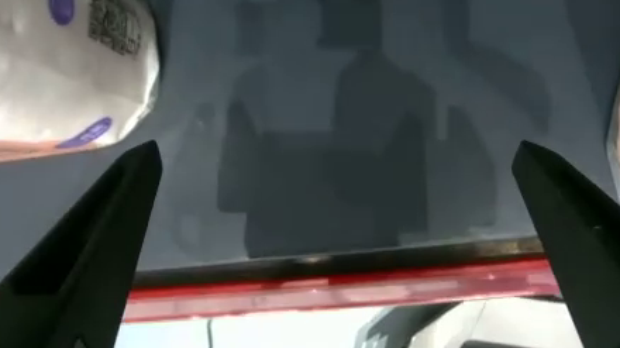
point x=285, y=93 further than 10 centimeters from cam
Yes.
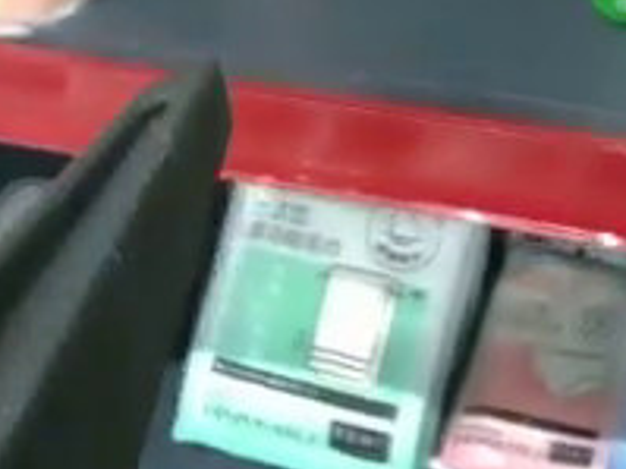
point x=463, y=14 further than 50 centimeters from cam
No.
